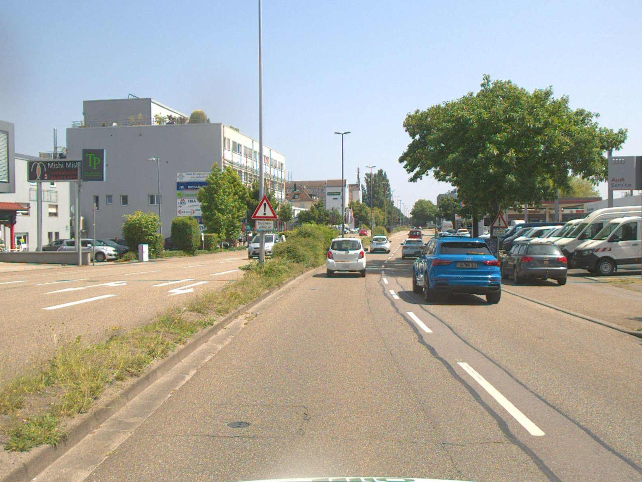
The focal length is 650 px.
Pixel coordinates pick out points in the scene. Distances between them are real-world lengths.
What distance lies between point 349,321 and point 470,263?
13.8 ft

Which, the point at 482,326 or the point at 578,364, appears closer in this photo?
the point at 578,364

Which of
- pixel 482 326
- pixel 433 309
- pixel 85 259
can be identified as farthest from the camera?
pixel 85 259

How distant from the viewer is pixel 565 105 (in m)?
29.9

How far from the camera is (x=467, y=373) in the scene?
7.56 m

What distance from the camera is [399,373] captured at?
7.49 meters

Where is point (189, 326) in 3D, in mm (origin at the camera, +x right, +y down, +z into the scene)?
(-1934, 1196, 9558)

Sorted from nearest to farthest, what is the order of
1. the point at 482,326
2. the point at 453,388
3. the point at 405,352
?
1. the point at 453,388
2. the point at 405,352
3. the point at 482,326

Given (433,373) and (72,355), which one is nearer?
(72,355)

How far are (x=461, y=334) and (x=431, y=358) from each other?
2278mm

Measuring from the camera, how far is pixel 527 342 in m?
9.75

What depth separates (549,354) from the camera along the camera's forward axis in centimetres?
889

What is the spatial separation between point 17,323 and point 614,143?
80.3 feet

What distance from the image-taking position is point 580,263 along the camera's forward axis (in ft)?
89.9

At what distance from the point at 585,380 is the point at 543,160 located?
78.2ft

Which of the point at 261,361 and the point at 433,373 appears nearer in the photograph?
the point at 433,373

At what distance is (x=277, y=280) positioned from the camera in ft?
66.5

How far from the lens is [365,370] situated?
7634 mm

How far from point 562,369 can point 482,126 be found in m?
21.3

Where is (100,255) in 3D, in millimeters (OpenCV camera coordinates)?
(-14108, 893, 41682)

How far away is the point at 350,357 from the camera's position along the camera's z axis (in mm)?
8546

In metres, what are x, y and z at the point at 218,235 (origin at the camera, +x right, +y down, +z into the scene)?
(-9.30, -0.47, 58.72)

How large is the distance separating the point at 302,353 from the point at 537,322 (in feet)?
18.7
